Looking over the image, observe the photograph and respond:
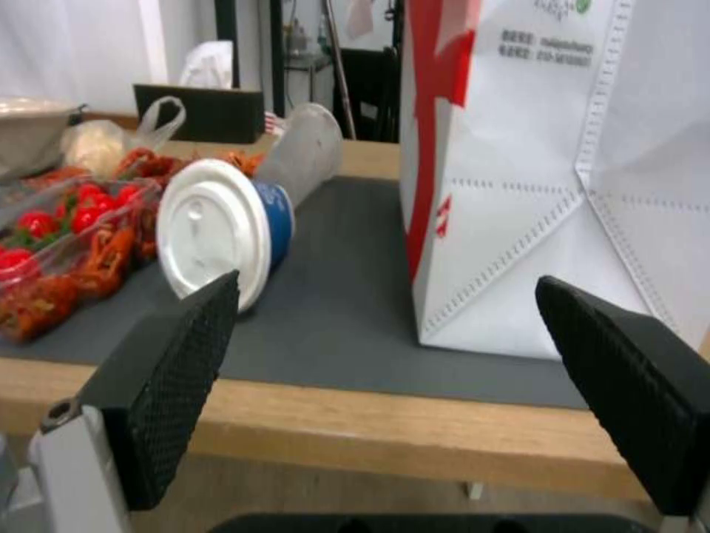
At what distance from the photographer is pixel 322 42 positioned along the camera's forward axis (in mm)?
2576

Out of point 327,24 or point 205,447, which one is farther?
point 327,24

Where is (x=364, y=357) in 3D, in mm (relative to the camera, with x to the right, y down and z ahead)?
(6, 48, 257)

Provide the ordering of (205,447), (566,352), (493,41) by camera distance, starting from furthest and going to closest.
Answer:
(205,447) → (493,41) → (566,352)

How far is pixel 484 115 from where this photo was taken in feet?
0.684

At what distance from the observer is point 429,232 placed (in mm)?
243

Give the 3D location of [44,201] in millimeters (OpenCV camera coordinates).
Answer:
(-316, -50, 362)

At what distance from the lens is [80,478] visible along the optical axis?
0.063 m

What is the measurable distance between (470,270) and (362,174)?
392 millimetres

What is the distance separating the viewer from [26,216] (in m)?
0.342

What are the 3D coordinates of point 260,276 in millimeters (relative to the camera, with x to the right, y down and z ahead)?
(-72, 5, 271)

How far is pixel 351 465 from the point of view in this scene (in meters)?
0.214

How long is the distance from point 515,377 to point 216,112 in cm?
66.9

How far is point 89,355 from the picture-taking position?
9.94 inches

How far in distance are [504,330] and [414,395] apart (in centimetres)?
7.6

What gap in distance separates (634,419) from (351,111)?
285.9 cm

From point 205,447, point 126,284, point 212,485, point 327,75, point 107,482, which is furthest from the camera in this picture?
point 327,75

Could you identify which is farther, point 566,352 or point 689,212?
point 689,212

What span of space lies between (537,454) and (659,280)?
126 mm

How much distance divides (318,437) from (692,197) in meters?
0.249

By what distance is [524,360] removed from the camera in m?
0.259

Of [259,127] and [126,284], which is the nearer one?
[126,284]

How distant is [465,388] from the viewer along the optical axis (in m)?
0.237
